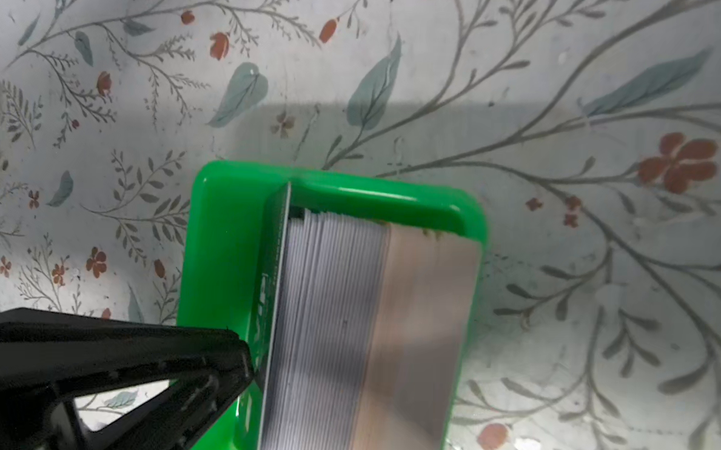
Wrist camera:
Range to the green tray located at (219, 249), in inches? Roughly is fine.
About 6 inches.
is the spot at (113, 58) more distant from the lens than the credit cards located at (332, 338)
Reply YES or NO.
YES
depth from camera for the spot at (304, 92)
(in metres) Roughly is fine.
It's roughly 0.17 metres from the lens.
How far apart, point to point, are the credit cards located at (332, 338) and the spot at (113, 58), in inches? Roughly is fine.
approx 7 inches
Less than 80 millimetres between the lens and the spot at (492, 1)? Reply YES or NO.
NO
